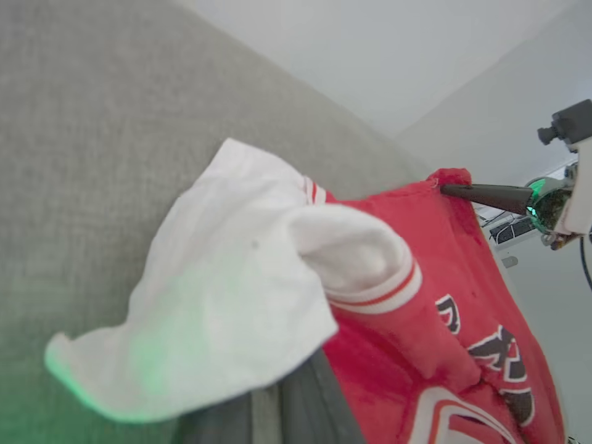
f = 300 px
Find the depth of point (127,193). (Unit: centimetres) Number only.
11.5

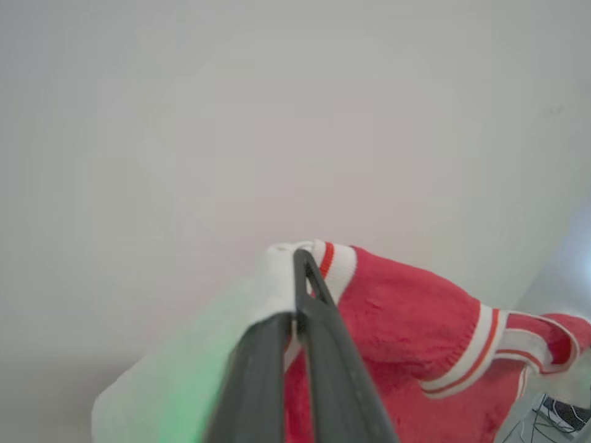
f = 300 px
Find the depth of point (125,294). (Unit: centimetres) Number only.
21.8

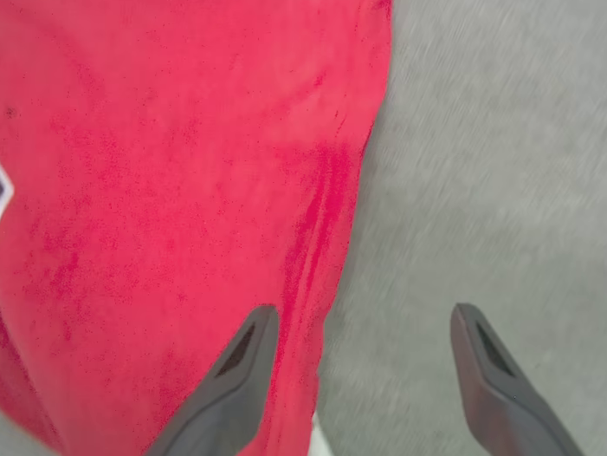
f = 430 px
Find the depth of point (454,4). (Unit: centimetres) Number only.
20.3

